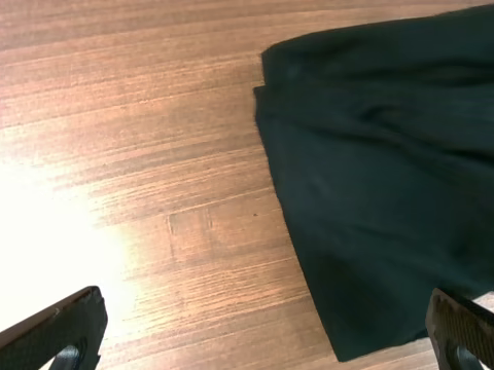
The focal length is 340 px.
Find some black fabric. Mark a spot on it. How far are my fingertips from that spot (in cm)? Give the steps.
Where the fingertips would meet: at (265, 303), depth: about 9.5 cm
Black fabric: at (427, 113), depth: about 34.0 cm
Forward = object depth - fingertip depth = 34.0 - 9.5 = 24.5 cm
Right of the fingertips: about 16.3 cm
Down from the fingertips: about -10.8 cm
Straight-line distance = sqrt(forward^2 + right^2 + down^2) = sqrt(24.5^2 + 16.3^2 + (-10.8)^2) = 31.3 cm
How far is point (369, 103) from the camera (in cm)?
33.6
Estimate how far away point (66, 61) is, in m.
0.313
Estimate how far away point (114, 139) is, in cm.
31.0
